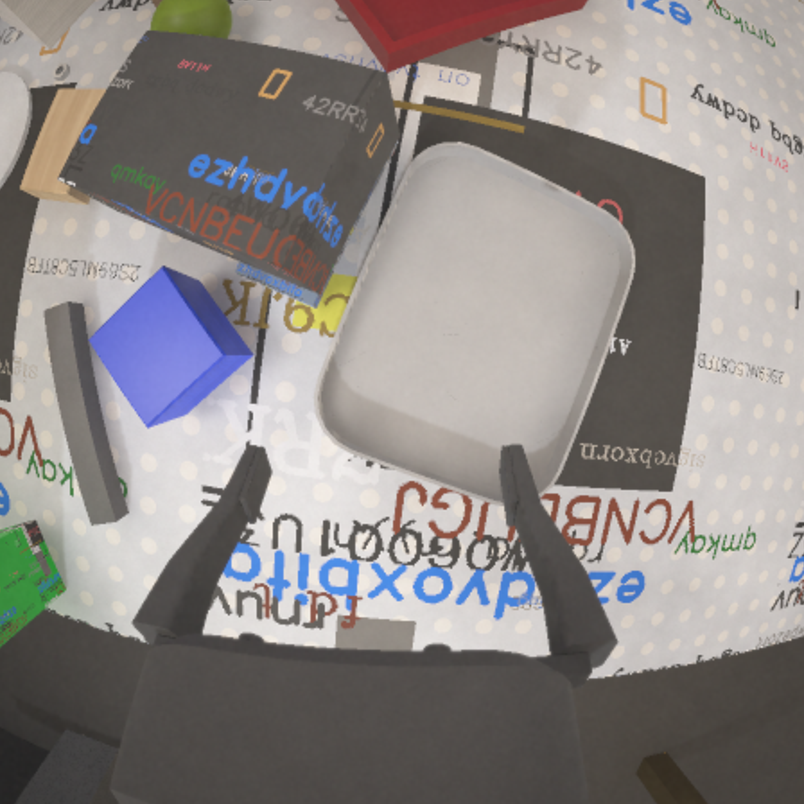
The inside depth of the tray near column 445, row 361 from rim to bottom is 1.3 centimeters.
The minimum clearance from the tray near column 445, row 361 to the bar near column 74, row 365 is 11.2 centimeters.
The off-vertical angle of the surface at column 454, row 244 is 90°.
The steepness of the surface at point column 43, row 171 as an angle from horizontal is 0°.
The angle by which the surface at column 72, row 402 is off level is 1°.
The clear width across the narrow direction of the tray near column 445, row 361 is 11.4 centimeters.
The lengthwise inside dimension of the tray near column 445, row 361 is 14.5 centimeters.
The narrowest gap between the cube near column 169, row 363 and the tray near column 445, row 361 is 3.3 centimeters.
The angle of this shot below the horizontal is 83°.
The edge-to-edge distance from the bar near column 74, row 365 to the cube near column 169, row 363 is 2.8 centimeters.
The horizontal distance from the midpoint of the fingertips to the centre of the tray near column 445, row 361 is 6.6 centimeters.
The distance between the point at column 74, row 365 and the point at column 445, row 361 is 17.9 centimeters.
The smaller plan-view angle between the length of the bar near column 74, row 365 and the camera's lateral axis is 78°.
